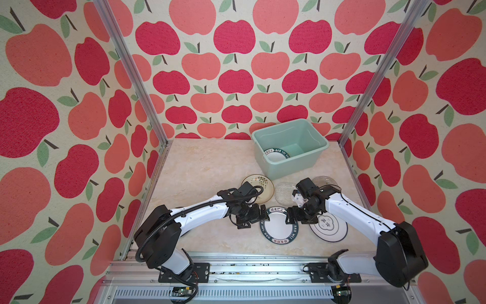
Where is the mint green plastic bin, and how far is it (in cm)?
(289, 148), 115.4 cm
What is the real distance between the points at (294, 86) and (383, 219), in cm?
75.9
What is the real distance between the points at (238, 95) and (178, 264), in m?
0.838
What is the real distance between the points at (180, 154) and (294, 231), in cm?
79.4
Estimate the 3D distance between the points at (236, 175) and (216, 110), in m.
0.406
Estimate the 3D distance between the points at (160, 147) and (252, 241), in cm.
86.3
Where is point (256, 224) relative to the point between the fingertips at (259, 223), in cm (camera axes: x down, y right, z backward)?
3.3, -0.8, -7.7
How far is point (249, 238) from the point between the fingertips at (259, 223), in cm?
9.9
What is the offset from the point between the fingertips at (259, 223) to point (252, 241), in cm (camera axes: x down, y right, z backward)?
9.2, -3.0, -2.4
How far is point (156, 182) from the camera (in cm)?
104.4
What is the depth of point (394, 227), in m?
0.450
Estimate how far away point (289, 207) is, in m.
0.783
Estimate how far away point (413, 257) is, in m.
0.436
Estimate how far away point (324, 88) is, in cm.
99.8
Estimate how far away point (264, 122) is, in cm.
116.8
